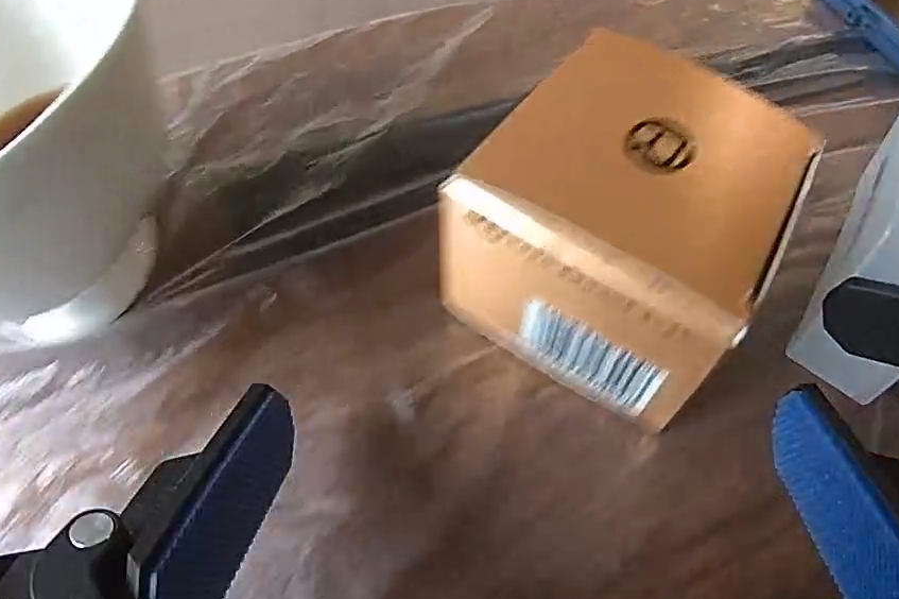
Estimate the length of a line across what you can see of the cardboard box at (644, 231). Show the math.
True size ≈ 5.3 cm
Edge pixels: (486, 138), (760, 299)
Size in pixels = √((760 - 486)² + (299 - 138)²) = 318 px
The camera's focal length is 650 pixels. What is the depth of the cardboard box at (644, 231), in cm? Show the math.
Distance = focal length · true size / size in pixels = 650 · 5.3 / 318 = 10.8 cm
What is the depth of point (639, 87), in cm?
12.4
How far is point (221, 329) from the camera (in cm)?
13.4
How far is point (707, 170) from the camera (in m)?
0.111
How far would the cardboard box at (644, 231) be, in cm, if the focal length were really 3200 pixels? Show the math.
Distance = focal length · true size / size in pixels = 3200 · 5.3 / 318 = 53.3 cm
